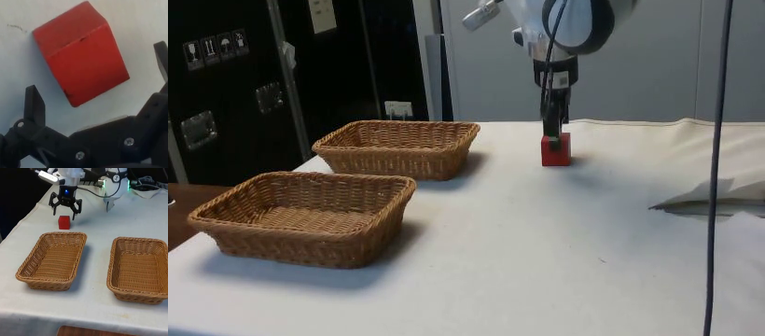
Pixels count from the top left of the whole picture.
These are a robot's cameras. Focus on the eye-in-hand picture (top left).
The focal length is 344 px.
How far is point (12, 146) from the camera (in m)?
0.177
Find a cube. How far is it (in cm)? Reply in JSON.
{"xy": [79, 53], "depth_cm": 23.3}
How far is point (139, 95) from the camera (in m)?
0.327
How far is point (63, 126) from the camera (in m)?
0.328
